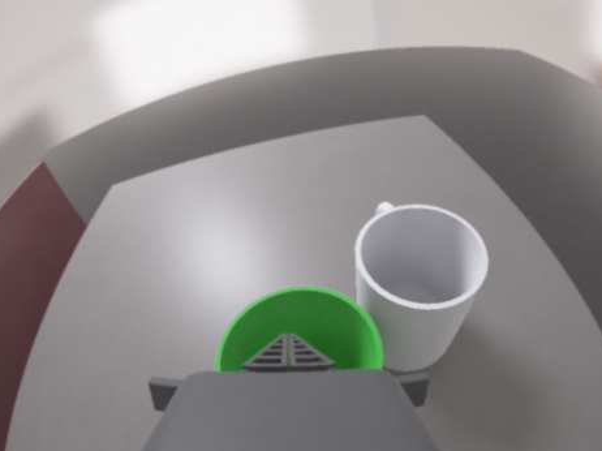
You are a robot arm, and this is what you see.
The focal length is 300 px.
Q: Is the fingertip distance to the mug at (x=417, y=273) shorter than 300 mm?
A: yes
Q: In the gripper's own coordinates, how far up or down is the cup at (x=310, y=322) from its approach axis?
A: In the gripper's frame, the cup at (x=310, y=322) sits relative to its pointing line, up or down, at 3 mm up.
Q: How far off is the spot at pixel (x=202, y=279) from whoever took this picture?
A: Measured from the camera, the spot at pixel (x=202, y=279) is 306 mm away.
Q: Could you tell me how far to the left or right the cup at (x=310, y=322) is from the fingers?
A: To line the gripper up with the cup at (x=310, y=322), it needs to move 15 mm to the right.
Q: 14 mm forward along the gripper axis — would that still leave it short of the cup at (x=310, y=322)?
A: yes
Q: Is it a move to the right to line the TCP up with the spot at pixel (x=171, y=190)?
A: no
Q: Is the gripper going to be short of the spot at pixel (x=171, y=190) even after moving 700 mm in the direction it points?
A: no
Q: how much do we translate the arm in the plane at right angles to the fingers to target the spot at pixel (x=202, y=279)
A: You point straight at the spot at pixel (x=202, y=279) after moving 90 mm to the left and 6 mm up.
